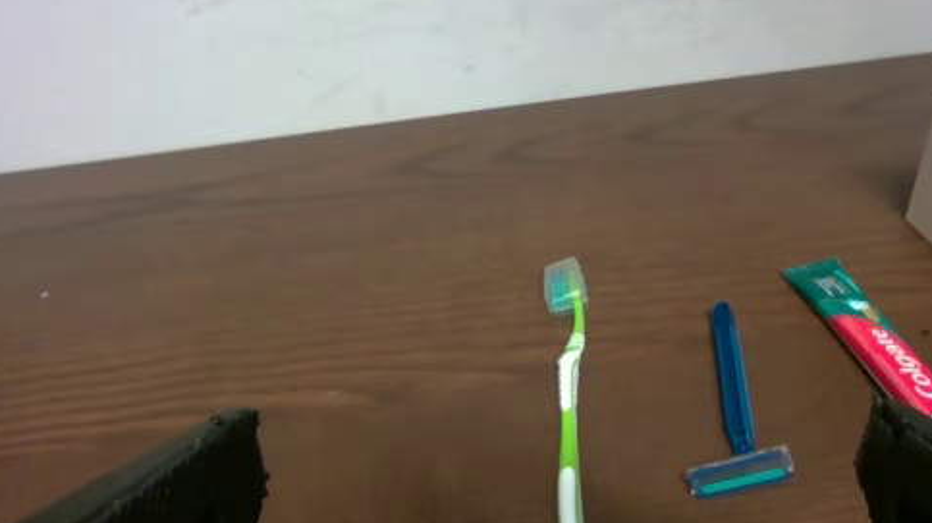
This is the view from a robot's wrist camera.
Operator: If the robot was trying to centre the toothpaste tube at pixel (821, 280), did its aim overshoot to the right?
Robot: No
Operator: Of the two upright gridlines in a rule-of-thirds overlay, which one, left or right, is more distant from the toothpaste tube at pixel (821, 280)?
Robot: Left
